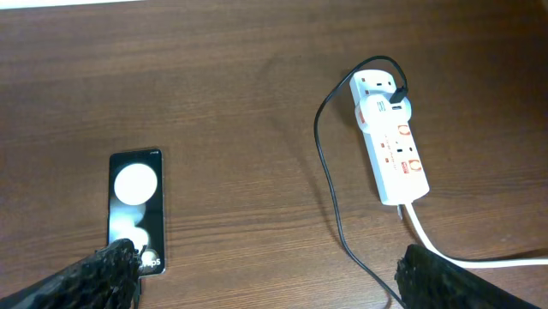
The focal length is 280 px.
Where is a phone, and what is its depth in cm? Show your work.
Position in the image: (135, 170)
Opposite edges: (109, 213), (164, 212)
Size in the image = √((164 − 109)² + (213 − 212)²) = 55 px
Real size ≈ 7.1 cm
Distance = focal length × real size / size in the image = 280 × 7.1 / 55 = 36.1 cm
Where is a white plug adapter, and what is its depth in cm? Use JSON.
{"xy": [383, 116], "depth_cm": 37.5}
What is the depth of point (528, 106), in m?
0.47
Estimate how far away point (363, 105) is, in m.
0.39
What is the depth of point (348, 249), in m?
0.37
